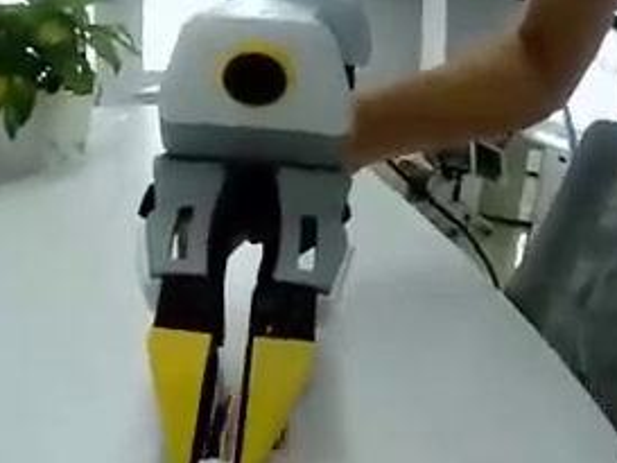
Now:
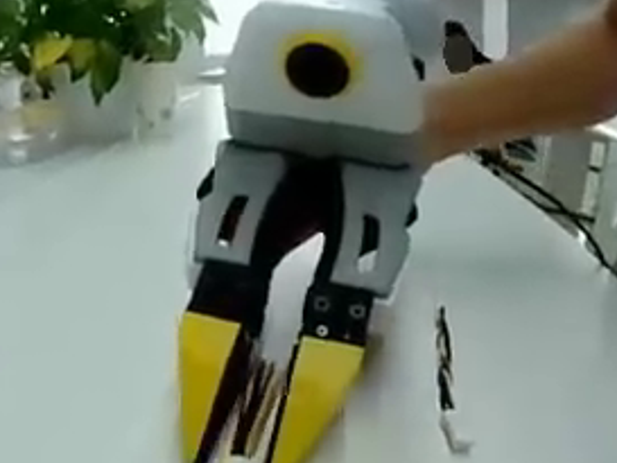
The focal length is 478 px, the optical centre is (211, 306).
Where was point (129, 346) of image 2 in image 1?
[3, 388]
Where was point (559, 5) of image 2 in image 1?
[497, 16]
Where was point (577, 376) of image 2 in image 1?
[433, 408]
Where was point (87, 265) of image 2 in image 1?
out of view
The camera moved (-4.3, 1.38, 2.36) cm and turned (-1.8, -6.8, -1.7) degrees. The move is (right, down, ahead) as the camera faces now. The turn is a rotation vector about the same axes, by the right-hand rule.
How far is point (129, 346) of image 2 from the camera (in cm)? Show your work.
In image 1: (3, 388)
Lens distortion: too large to triangulate
Estimated depth ≈ 21.3 cm
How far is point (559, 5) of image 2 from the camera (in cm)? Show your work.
In image 1: (497, 16)
Lens distortion: too large to triangulate
Estimated depth ≈ 311.2 cm
